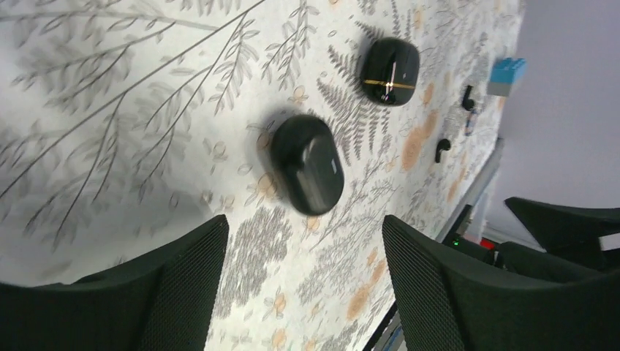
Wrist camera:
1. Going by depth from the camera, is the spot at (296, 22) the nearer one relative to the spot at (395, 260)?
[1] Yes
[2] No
2
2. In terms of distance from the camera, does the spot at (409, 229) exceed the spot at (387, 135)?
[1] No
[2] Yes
1
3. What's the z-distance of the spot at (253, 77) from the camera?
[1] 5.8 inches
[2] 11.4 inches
1
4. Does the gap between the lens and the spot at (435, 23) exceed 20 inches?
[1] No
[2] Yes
1
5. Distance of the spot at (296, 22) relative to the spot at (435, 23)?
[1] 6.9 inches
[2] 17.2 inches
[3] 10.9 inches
1
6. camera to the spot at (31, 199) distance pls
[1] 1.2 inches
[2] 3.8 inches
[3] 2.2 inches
2
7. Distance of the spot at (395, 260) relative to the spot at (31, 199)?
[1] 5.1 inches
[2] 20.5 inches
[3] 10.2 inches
1
